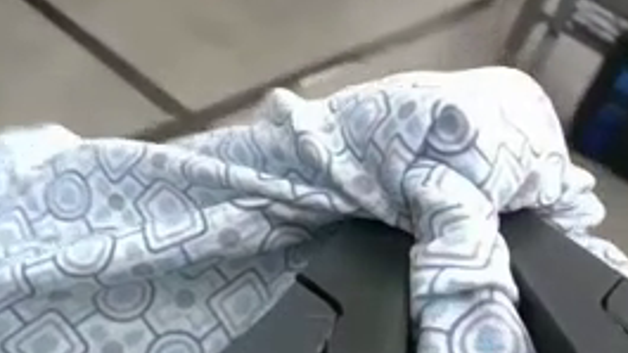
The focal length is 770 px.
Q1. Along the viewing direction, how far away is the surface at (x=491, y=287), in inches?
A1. Close to 3.0 inches.

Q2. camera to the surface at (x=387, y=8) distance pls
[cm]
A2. Somewhere near 357.2 centimeters.

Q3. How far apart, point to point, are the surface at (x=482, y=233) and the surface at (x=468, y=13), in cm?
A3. Close to 387.4 centimeters.

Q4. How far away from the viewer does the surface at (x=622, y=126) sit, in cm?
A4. Around 287.0 centimeters.

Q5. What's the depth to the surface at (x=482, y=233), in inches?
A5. Approximately 3.2 inches.

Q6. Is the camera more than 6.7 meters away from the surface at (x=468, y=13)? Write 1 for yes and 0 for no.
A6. 0

